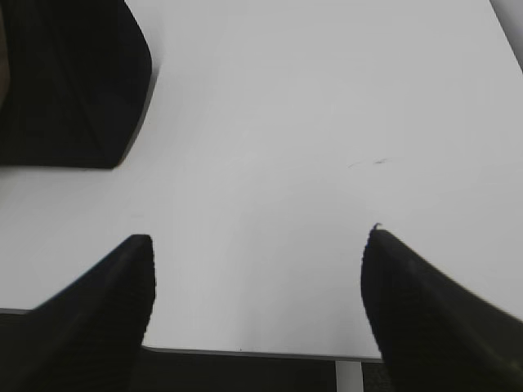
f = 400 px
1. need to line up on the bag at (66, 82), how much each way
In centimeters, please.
left: 14.6; up: 1.3
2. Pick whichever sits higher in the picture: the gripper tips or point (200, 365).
the gripper tips
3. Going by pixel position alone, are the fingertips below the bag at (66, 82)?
yes
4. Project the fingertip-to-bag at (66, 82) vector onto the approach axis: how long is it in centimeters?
22.2
